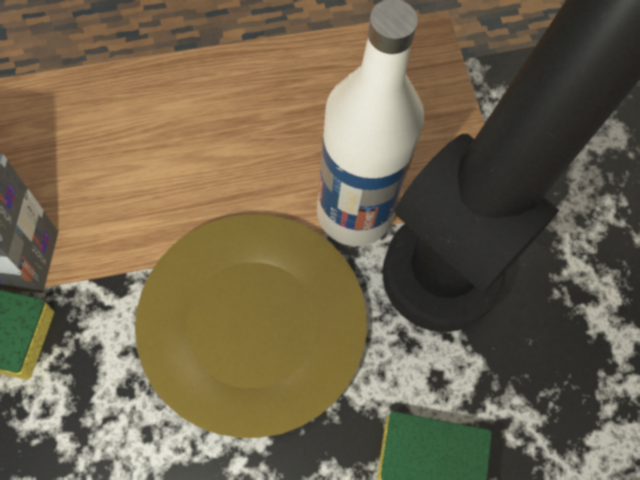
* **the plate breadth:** 20.9 centimetres
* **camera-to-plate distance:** 72.5 centimetres
